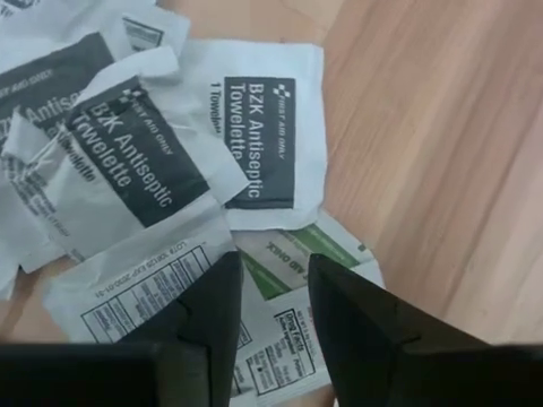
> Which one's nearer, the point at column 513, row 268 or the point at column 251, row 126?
The closer one is the point at column 251, row 126.
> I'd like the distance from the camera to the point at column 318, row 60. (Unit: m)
Depth: 0.11 m.
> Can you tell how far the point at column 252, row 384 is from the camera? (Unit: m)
Somewhere near 0.11 m.
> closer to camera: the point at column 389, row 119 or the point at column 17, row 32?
The point at column 17, row 32 is closest.
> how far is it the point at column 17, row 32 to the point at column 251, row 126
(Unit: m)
Roughly 0.06 m.
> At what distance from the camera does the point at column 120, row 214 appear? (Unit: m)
Approximately 0.09 m.
